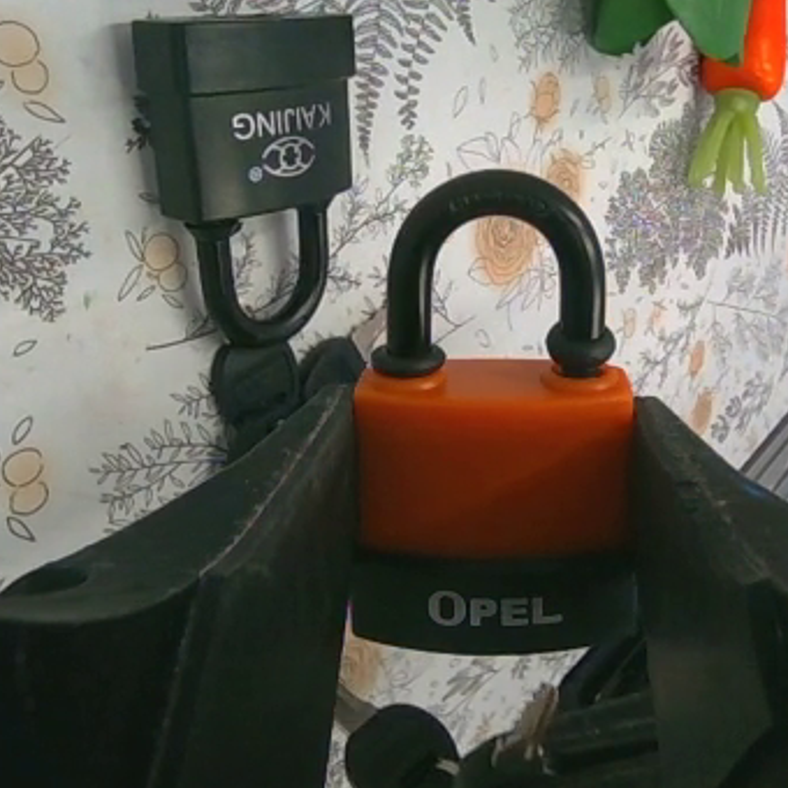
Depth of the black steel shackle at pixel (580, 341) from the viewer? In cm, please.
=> 13.2
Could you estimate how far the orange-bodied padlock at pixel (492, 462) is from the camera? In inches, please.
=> 5.1
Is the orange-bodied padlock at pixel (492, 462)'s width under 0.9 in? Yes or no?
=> no
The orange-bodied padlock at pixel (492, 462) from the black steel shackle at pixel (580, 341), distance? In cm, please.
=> 2.1
